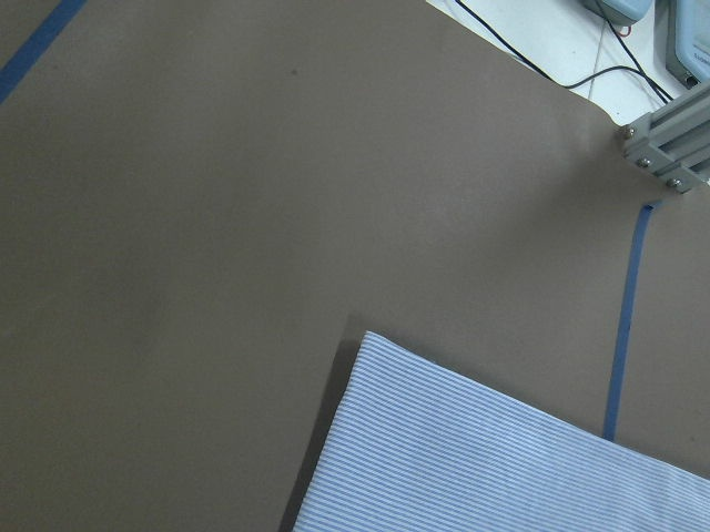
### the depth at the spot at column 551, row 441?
0.309 m

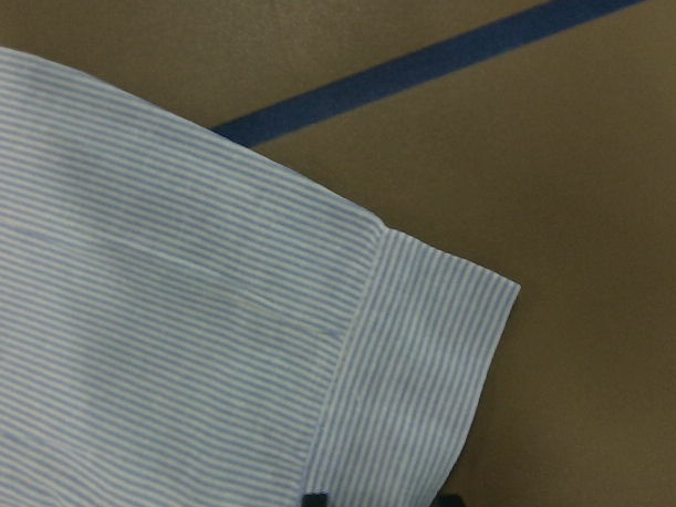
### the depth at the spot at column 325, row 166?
0.161 m

